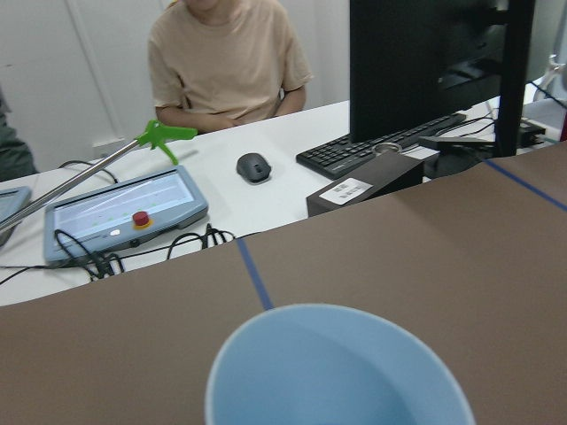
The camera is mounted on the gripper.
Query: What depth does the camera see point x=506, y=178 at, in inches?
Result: about 24.2 inches
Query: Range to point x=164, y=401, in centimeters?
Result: about 35.6 centimeters
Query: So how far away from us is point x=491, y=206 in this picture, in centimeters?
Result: about 55.6 centimeters
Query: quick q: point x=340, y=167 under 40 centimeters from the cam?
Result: no
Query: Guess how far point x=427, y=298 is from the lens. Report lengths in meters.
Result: about 0.424 meters
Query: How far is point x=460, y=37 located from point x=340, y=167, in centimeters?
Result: about 32.8 centimeters
